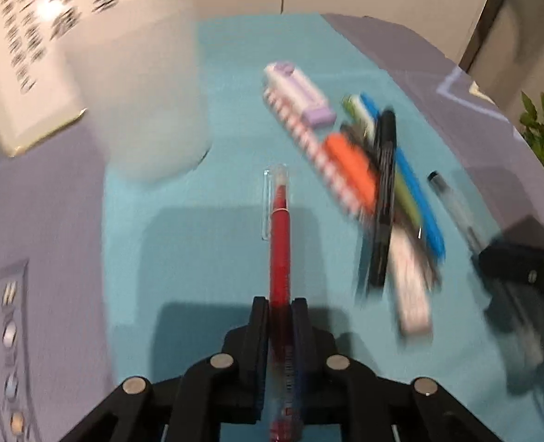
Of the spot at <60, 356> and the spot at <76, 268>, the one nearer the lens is the spot at <60, 356>.
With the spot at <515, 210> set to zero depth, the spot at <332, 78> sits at 61 millimeters.
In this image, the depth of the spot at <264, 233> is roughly 147 millimeters.
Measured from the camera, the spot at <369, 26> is 321 millimeters away.
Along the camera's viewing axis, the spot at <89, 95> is 99 millimeters out.
